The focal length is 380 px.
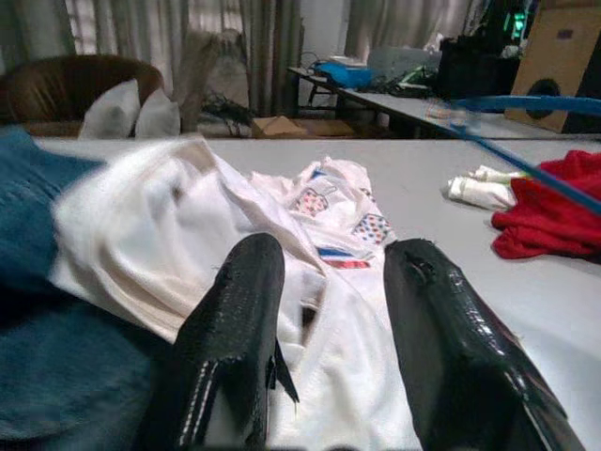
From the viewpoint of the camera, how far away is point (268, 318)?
2.74 inches

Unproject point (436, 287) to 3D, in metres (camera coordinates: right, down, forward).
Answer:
(0.025, 0.012, 0.071)

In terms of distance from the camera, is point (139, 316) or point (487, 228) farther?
point (487, 228)

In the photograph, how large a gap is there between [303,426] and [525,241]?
340mm

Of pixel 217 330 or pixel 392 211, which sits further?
pixel 392 211

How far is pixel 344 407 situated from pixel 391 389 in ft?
0.096

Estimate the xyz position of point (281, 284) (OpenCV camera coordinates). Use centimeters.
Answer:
(-0.5, 1.4, 9.1)

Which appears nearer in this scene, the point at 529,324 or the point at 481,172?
the point at 529,324

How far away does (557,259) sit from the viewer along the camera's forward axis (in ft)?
1.271

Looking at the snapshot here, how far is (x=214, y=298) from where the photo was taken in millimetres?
70

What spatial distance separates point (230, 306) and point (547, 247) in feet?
1.389

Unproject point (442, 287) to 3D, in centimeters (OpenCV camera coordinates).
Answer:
(2.6, 1.2, 7.1)

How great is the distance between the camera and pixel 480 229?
442 mm

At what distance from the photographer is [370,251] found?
366 mm

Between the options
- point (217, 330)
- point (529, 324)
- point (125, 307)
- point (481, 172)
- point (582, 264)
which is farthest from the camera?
point (481, 172)

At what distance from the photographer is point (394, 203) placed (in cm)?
49.6

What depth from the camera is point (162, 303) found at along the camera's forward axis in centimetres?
13.9

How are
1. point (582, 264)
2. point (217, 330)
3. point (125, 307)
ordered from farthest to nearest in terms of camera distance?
point (582, 264)
point (125, 307)
point (217, 330)

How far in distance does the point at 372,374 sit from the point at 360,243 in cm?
20.0

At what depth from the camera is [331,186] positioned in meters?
0.464

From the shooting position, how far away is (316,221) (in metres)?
0.410

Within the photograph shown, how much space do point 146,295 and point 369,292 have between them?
0.655ft

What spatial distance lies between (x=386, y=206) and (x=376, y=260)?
0.494ft
